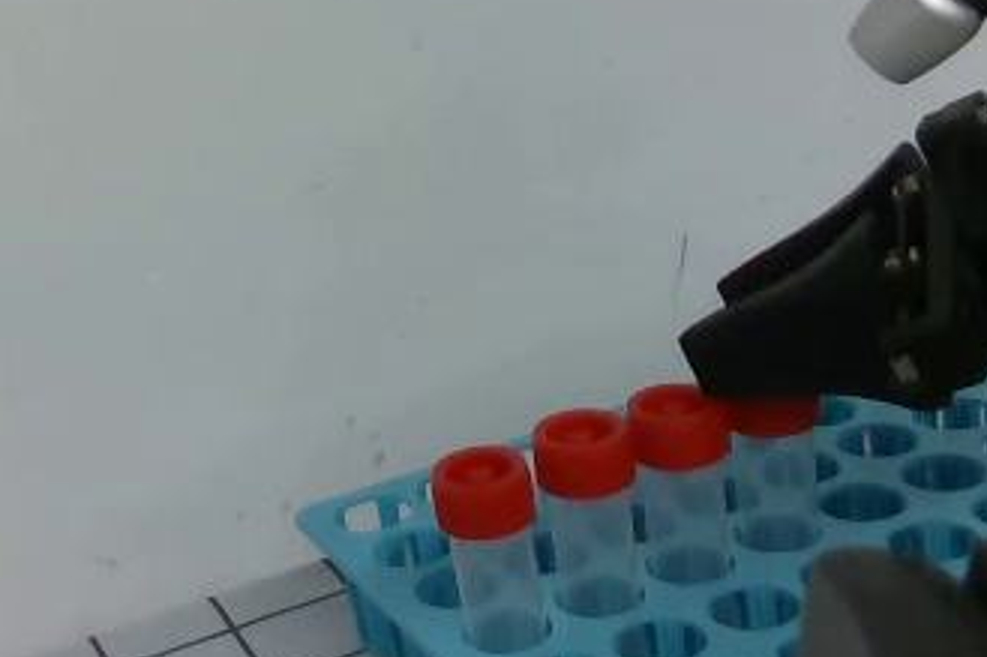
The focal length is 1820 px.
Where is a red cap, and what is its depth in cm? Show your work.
Position in the image: (481, 487)
Opposite edges: (433, 493), (532, 493)
Size in the image = 532 − 433 = 99 px
Actual size ≈ 2.7 cm
Distance from the camera = focal length × actual size ÷ size in the image = 1820 × 2.7 ÷ 99 = 49.6 cm
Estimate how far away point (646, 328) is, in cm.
71.5
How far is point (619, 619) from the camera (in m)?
0.521
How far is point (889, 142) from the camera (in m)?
0.737
